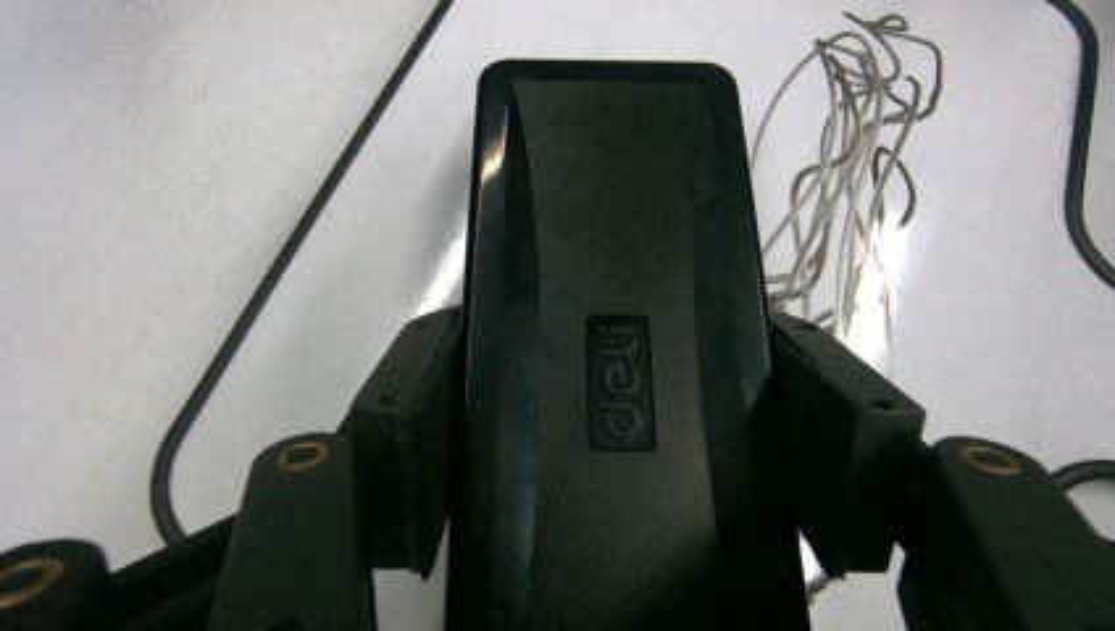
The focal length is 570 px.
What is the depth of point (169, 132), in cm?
14.4
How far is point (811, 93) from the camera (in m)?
0.14
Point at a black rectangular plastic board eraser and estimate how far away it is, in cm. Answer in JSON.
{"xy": [621, 521], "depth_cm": 7.2}
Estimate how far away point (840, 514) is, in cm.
6.6
